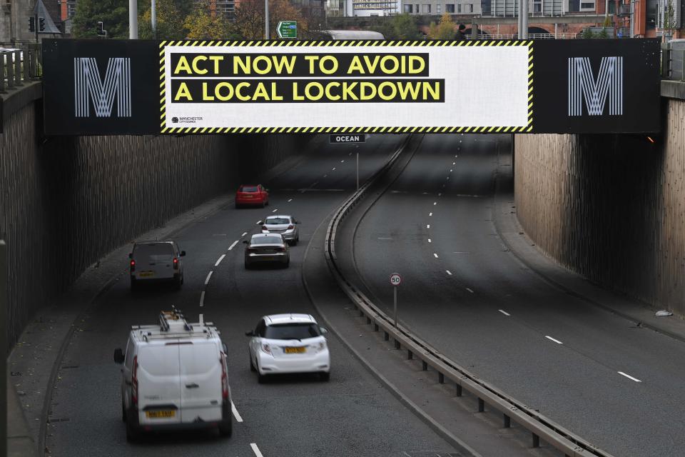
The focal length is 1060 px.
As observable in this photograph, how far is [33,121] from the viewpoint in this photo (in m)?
32.9

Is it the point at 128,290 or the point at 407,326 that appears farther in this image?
the point at 128,290

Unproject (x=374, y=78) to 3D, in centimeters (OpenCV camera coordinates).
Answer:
(101, -467, 3303)

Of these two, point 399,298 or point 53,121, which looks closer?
point 53,121

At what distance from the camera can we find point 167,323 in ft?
66.7

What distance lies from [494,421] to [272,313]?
15.5m

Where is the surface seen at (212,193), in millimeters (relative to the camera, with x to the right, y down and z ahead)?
(-9231, -2453, 74938)

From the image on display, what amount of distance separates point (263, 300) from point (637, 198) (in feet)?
45.9

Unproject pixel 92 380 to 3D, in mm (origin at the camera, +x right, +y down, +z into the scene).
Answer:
(-6096, 3696, 25766)

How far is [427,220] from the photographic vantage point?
65875 mm

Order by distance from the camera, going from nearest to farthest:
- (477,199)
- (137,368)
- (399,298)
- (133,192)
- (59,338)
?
(137,368)
(59,338)
(399,298)
(133,192)
(477,199)

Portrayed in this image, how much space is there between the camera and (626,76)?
110 feet

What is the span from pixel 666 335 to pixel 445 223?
1300 inches

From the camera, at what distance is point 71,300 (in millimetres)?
38188

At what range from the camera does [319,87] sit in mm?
33062

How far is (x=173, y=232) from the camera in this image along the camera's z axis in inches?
2309

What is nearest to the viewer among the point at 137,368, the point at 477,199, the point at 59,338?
the point at 137,368

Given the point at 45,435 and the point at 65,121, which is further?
the point at 65,121

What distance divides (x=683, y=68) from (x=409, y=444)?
18.3 meters

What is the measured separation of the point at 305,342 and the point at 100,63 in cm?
1303

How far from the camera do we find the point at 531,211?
191 feet

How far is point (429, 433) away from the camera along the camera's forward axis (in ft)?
65.5

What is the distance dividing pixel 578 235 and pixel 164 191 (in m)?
25.7
